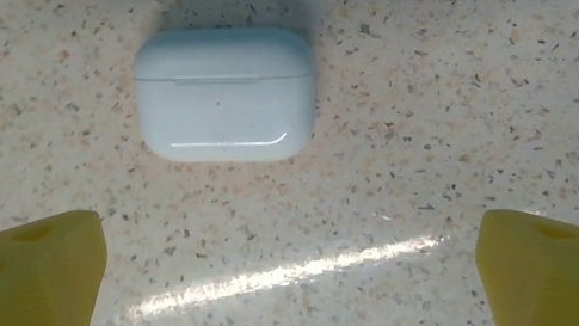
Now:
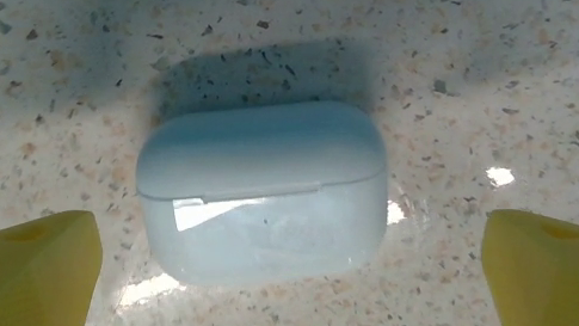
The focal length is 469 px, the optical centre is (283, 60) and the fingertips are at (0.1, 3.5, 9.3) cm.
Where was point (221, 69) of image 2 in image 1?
[203, 5]
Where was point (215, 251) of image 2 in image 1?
[181, 125]
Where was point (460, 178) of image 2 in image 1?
[381, 105]
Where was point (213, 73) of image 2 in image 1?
[197, 7]
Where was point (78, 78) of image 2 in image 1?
[103, 4]
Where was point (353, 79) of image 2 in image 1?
[299, 18]
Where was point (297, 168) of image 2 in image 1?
[243, 64]
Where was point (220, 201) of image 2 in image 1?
[187, 85]
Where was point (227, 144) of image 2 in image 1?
[195, 44]
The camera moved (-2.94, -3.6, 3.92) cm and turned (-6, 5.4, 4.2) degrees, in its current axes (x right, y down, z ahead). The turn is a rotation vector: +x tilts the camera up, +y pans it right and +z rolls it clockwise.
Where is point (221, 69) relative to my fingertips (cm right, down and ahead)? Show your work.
Match in image 1: (203, 5)
Lens distortion: small
With the camera's turn undone = (203, 5) rotated by (6, -5.4, -4.2) degrees = (149, -39)
Parallax in y = -39 − 69 = -108 px
Pixels from centre = -39 − 60 = -99 px
Depth = (focal length × move down − pixels from centre × move ahead) ÷ parallax = (469 × (-3.6) − (-99) × 3.92) ÷ (-108) = (-1688.4 − (-388.08)) ÷ (-108) = -1300.32 ÷ (-108) = 12.0 cm
Right of the camera = (x − centre x) × depth ÷ focal length = (221 − 283) × 12.0 ÷ 469 = -1.6 cm
Down from the camera = (y − centre y) × depth ÷ focal length = (69 − 60) × 12.0 ÷ 469 = 0.2 cm
Offset = (right, down, depth) − fingertips = (-1.6, 0.2, 12.0) − (0.1, 3.5, 9.3) = (-1.7, -3.3, 2.7) cm
Would closing now pinch that exact spot? no
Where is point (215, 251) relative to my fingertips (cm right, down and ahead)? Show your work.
Match in image 1: (181, 125)
Lens distortion: small
With the camera's turn undone = (181, 125) rotated by (6, -5.4, -4.2) degrees = (138, 85)
Parallax in y = 85 − 251 = -166 px
Pixels from centre = 85 − 60 = 25 px
Depth = (focal length × move down − pixels from centre × move ahead) ÷ parallax = (469 × (-3.6) − 25 × 3.92) ÷ (-166) = (-1688.4 − 98) ÷ (-166) = -1786.4 ÷ (-166) = 10.8 cm
Right of the camera = (x − centre x) × depth ÷ focal length = (215 − 283) × 10.8 ÷ 469 = -1.6 cm
Down from the camera = (y − centre y) × depth ÷ focal length = (251 − 60) × 10.8 ÷ 469 = 4.4 cm
Offset = (right, down, depth) − fingertips = (-1.6, 4.4, 10.8) − (0.1, 3.5, 9.3) = (-1.7, 0.9, 1.5) cm
Would closing now pinch that exact spot? maybe
